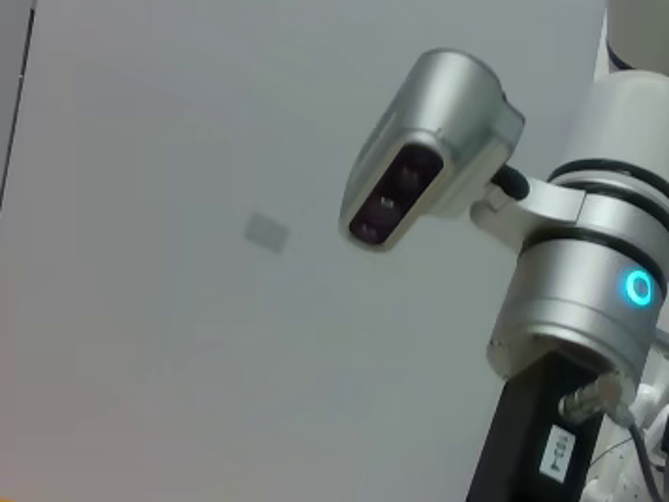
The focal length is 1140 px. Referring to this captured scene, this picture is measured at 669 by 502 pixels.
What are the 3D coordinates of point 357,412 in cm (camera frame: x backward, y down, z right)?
(-78.6, 11.1, 1.6)

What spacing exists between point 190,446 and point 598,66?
1.309 feet

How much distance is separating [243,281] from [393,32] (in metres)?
0.201

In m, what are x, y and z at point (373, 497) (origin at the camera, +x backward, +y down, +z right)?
(-0.783, 0.168, 0.026)

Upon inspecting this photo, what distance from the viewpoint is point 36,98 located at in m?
0.815

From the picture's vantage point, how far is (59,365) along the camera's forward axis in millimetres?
810

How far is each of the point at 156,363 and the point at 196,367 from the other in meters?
0.028

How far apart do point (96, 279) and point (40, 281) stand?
0.041 meters

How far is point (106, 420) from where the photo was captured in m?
0.805

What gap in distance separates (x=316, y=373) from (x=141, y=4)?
28.8 centimetres

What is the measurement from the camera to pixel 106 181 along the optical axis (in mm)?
809

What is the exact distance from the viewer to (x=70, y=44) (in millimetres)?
813

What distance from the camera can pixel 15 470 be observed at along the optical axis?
2.663 ft

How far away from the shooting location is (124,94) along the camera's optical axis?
80.8 cm

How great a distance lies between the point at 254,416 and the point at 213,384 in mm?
37

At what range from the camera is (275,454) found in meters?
0.792

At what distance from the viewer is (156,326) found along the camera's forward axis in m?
0.803

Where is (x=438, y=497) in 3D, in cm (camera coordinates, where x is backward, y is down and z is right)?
(-77.8, 16.6, 7.0)
